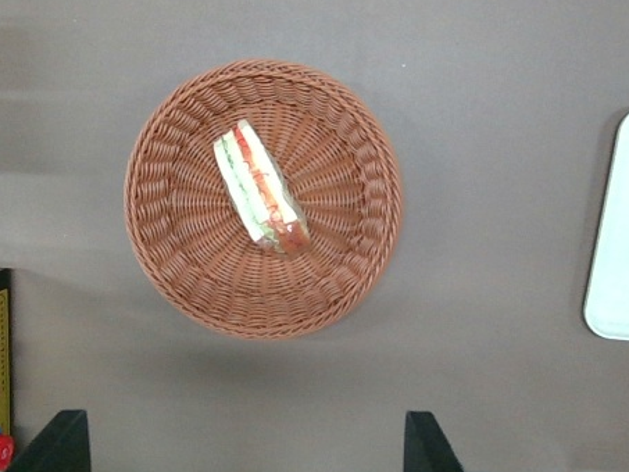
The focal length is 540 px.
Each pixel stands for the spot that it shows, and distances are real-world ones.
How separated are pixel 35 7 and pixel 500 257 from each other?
0.59m

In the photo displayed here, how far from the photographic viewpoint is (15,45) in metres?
0.59

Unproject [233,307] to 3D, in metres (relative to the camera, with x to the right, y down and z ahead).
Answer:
(-0.091, 0.081, 0.603)

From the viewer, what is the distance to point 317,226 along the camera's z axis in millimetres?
608

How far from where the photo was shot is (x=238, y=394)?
0.65 metres

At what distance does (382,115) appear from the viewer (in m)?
0.60

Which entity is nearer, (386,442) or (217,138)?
(217,138)

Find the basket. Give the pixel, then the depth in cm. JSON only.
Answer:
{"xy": [263, 303], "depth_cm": 61.0}

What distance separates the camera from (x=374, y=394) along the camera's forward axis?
650mm

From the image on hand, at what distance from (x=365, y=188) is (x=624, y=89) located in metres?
0.30

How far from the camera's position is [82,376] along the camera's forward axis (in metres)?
0.65

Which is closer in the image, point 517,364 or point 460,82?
point 460,82

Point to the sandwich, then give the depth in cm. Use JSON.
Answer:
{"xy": [260, 186], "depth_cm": 51.4}

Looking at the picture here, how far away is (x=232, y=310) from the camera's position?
599 mm

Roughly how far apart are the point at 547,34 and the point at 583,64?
52 millimetres

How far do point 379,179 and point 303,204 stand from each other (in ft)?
0.29

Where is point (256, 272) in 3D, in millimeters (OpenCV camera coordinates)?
(-67, 42, 615)

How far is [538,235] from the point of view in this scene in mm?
622
